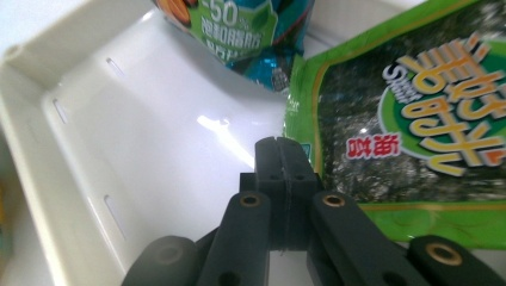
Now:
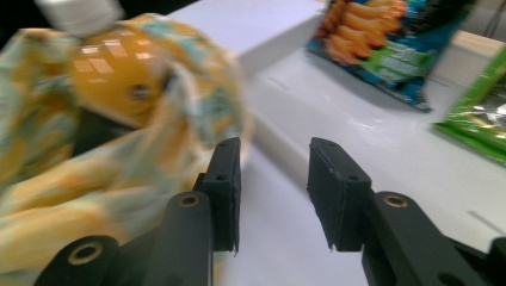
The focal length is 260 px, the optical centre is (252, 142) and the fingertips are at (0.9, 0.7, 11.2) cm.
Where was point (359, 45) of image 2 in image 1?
[176, 1]
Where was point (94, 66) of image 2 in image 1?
out of view
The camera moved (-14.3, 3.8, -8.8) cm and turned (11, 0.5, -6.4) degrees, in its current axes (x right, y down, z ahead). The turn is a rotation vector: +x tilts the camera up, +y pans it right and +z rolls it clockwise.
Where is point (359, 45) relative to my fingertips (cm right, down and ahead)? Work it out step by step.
Match in image 1: (176, 1)
Lens distortion: small
Without the rotation = (176, 1) rotated by (-11, -0.5, 6.4) degrees = (192, 53)
Parallax in x = 192 - 359 = -167 px
Pixels from centre = 192 - 252 = -60 px
Depth = (focal length · move right - pixels from centre · move ahead) / parallax = (260 · (-14.3) - (-60) · (-8.8)) / (-167) = (-3718 - 528) / (-167) = -4246 / (-167) = 25.4 cm
Right of the camera = (x - centre x) · depth / focal length = (359 - 252) · 25.4 / 260 = 10.5 cm
Down from the camera = (y - centre y) · depth / focal length = (45 - 142) · 25.4 / 260 = -9.5 cm
Offset = (right, down, depth) - fingertips = (10.5, -9.5, 25.4) - (0.9, 0.7, 11.2) = (9.6, -10.2, 14.2) cm
Between the fingers? no
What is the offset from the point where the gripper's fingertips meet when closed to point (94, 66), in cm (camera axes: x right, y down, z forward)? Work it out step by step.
Match in image 1: out of view, so can't triangulate
Depth by eye ≈ 14.3 cm
Right of the camera = (x - centre x) · depth / focal length = (94 - 252) · 14.3 / 260 = -8.7 cm
Down from the camera = (y - centre y) · depth / focal length = (66 - 142) · 14.3 / 260 = -4.2 cm
Offset = (right, down, depth) - fingertips = (-8.7, -4.2, 14.3) - (0.9, 0.7, 11.2) = (-9.6, -4.9, 3.1) cm
Between the fingers? no
